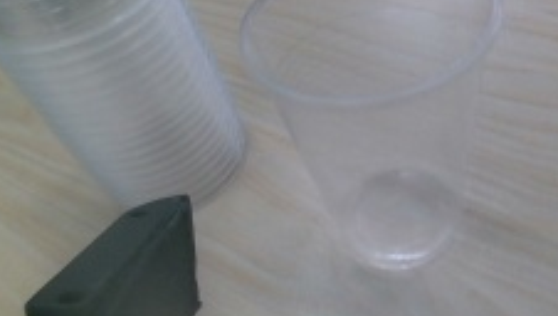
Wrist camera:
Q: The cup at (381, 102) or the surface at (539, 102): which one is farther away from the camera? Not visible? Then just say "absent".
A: the surface at (539, 102)
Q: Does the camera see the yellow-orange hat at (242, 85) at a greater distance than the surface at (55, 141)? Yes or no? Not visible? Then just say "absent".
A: absent
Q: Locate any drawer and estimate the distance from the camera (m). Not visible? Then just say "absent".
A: absent
